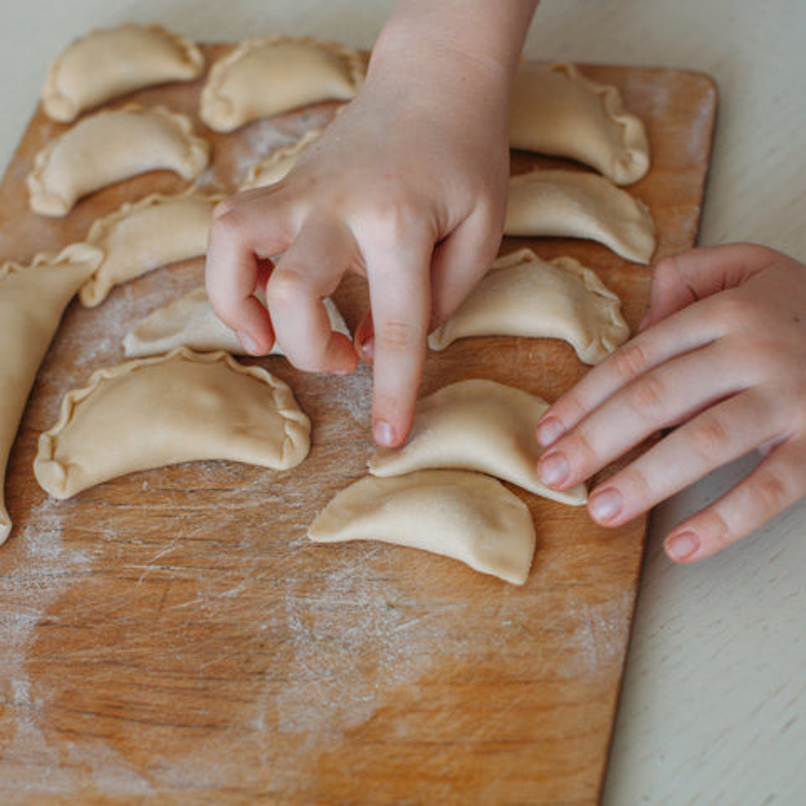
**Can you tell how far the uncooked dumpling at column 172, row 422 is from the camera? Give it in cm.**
49.7 centimetres

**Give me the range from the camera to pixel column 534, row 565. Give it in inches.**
18.3 inches

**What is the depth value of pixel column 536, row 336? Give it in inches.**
20.3 inches

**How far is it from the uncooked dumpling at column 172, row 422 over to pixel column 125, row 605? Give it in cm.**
6.4 centimetres

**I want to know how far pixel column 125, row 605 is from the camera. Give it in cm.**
47.6 centimetres

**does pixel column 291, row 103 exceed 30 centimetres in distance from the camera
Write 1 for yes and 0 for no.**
1

